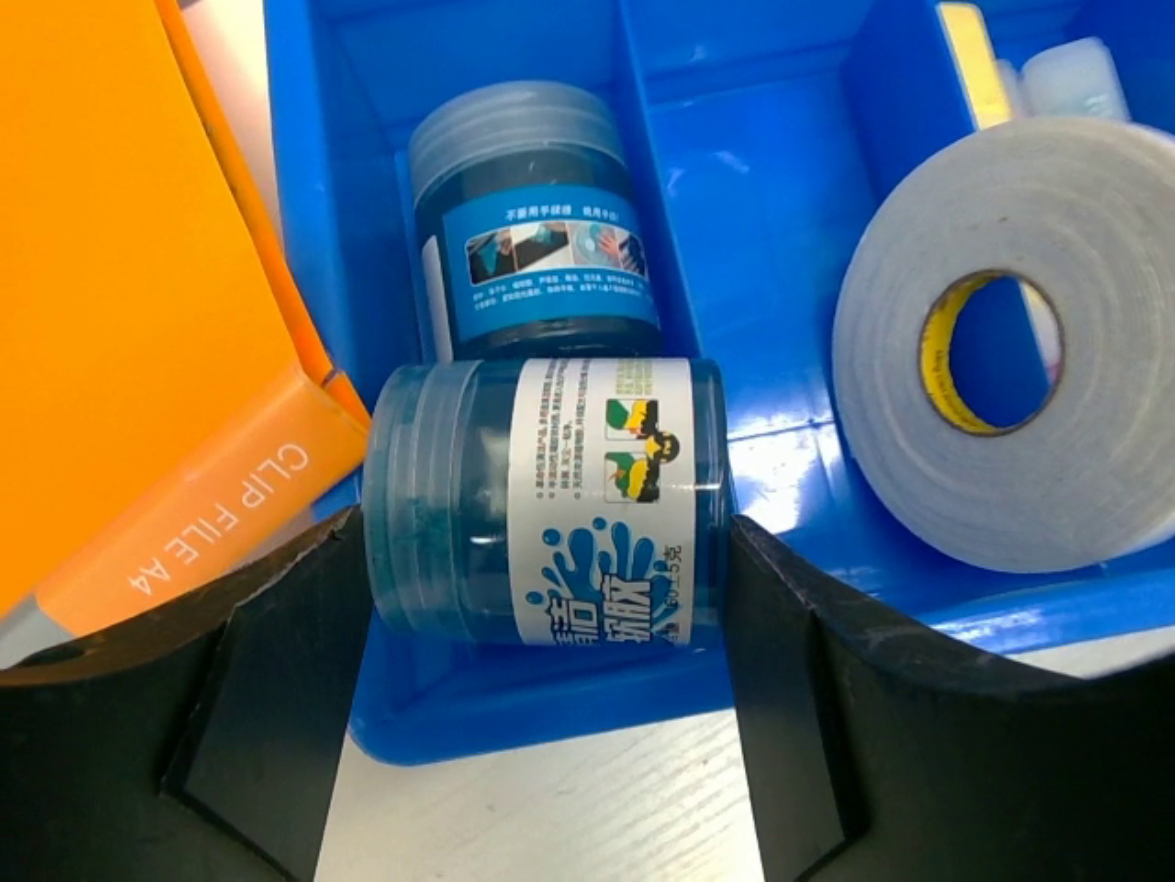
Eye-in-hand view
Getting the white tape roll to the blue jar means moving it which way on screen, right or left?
left
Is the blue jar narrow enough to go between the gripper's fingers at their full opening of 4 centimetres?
No.
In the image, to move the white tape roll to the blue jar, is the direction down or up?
down
